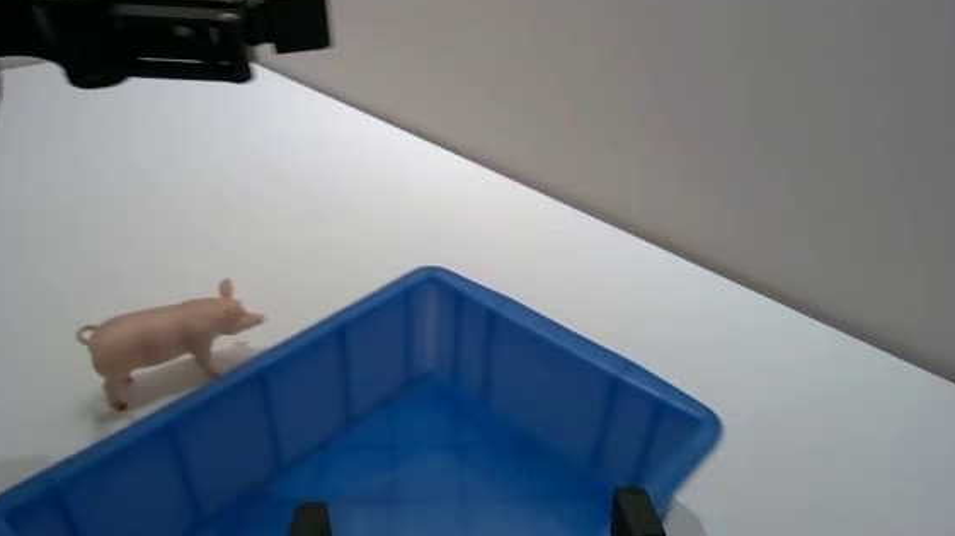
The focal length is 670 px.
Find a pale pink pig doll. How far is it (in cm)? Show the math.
Pixel: (165, 339)
Endpoints: (95, 371), (253, 312)
Span in the image = sqrt((253 - 95)^2 + (371 - 312)^2) = 169 px
Physical span ≈ 9.0 cm
Distance = focal length * physical span / span in the image = 670 * 9.0 / 169 = 35.7 cm
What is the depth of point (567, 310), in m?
0.470
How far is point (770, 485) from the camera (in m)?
0.355
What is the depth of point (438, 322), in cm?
37.9
